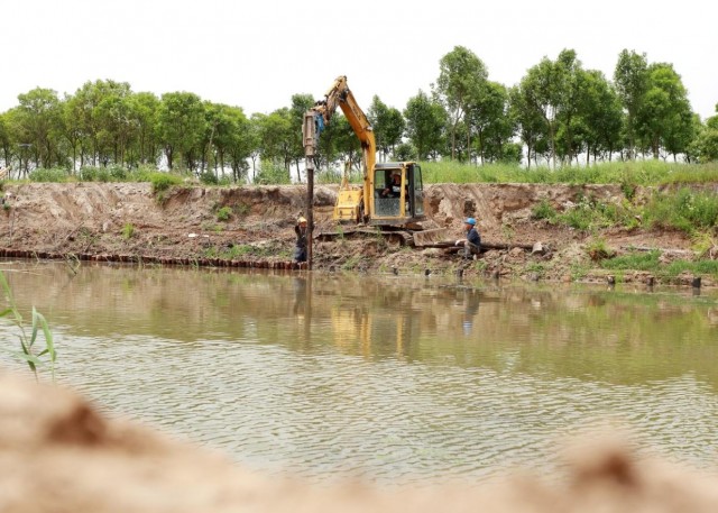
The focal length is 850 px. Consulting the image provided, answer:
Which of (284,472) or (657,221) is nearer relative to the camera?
(284,472)

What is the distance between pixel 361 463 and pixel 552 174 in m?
28.3

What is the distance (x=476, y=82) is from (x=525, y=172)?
40.9 ft

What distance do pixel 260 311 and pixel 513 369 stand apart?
6.11 m

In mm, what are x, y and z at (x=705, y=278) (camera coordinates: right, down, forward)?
(9078, 589, 22422)

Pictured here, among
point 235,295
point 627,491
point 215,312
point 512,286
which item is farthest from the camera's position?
point 512,286

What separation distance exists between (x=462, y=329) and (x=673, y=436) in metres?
6.16

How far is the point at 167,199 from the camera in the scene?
3641cm

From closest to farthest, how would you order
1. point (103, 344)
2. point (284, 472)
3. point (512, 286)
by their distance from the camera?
point (284, 472) < point (103, 344) < point (512, 286)

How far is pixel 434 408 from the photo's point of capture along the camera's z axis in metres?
7.45

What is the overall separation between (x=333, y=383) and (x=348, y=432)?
1.91m

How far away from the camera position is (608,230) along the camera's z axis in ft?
90.0

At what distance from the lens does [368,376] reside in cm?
882

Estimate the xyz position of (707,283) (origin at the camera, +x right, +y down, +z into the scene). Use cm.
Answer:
(905, 70, 2220)

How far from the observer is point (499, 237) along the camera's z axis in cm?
2905

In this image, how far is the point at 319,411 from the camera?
23.6ft

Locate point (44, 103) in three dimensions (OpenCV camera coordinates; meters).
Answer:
(-23.31, -11.30, 63.31)

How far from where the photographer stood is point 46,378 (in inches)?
314

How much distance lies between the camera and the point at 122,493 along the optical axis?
8.91ft

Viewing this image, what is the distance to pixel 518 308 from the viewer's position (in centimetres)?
1620

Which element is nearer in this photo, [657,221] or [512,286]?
[512,286]

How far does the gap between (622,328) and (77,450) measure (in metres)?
11.4

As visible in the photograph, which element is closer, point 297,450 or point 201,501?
point 201,501
